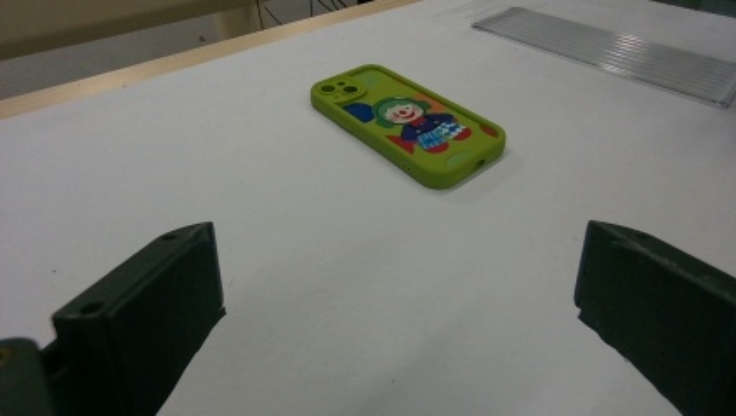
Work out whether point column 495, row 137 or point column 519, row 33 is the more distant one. point column 519, row 33
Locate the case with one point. column 412, row 127
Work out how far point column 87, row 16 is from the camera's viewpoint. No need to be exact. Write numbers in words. one hundred nineteen centimetres
